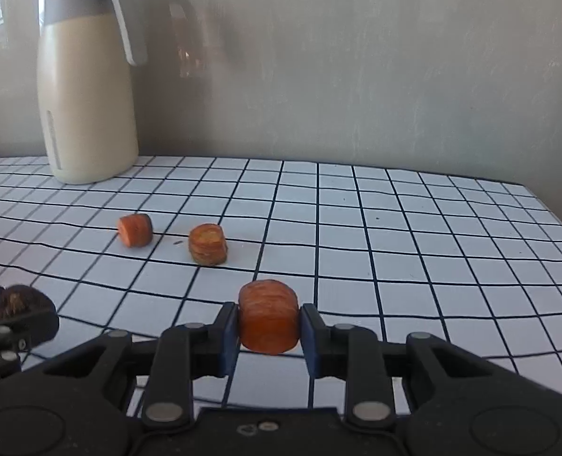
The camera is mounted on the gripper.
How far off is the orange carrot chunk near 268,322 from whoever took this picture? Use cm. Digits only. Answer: 13.2
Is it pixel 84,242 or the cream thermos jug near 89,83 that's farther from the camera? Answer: cream thermos jug near 89,83
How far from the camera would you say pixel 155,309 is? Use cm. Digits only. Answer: 23.8
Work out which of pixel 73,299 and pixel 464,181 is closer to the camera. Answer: pixel 73,299
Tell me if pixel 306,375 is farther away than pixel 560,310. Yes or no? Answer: No
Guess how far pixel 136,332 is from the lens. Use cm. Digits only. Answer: 21.7
